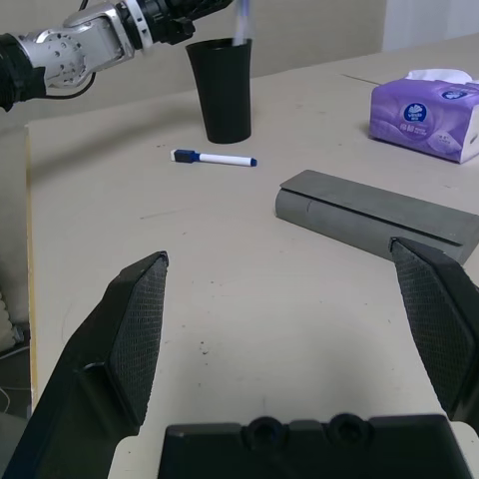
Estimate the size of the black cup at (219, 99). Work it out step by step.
Real span ~ 13.0 cm
Edge pixels: (219, 39), (219, 143)
Apparent span = 143 - 39 = 104 px
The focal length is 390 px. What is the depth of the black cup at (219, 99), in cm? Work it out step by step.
Depth = focal length * real span / apparent span = 390 * 13.0 / 104 = 48.8 cm
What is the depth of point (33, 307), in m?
0.285
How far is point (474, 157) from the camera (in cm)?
42.2
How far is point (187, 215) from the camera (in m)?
0.375
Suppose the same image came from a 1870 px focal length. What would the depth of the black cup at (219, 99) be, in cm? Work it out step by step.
Depth = focal length * real span / apparent span = 1870 * 13.0 / 104 = 233.8 cm
